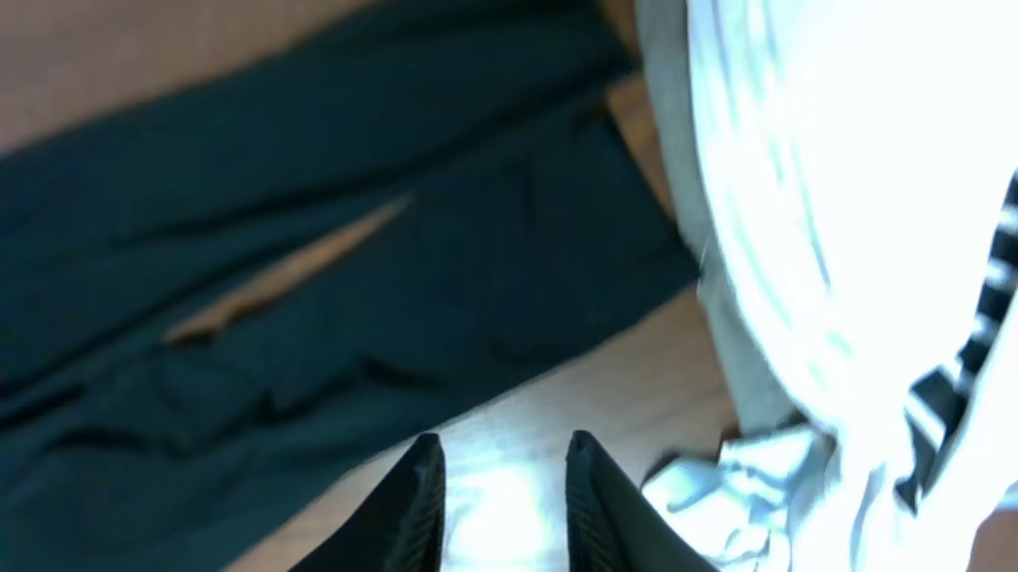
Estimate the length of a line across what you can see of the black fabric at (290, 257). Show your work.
Physical size ≈ 27.0 cm
Edge pixels: (219, 79), (370, 454)
Size in the image = sqrt((370 - 219)^2 + (454 - 79)^2) = 404 px
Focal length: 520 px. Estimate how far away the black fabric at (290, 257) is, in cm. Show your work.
Depth = focal length * physical size / size in the image = 520 * 27.0 / 404 = 34.8 cm
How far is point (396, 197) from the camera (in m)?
0.33
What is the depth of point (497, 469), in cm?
33.9
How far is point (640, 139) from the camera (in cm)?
30.7
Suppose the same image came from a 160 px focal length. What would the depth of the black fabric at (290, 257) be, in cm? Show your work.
Depth = focal length * physical size / size in the image = 160 * 27.0 / 404 = 10.7 cm
